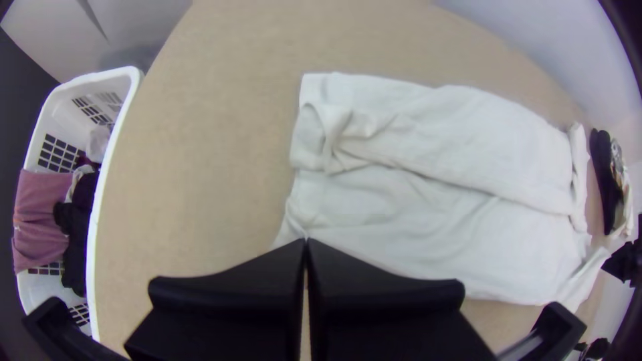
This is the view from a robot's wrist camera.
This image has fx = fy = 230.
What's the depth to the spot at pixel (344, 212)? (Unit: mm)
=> Approximately 182 millimetres.
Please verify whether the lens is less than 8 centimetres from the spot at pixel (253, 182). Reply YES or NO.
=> NO.
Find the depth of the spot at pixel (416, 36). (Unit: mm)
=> 238 millimetres, roughly.
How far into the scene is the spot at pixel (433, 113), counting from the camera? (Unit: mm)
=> Approximately 194 millimetres.
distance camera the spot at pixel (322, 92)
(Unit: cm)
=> 19.6 centimetres from the camera.
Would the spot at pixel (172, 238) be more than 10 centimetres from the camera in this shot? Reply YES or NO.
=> YES.
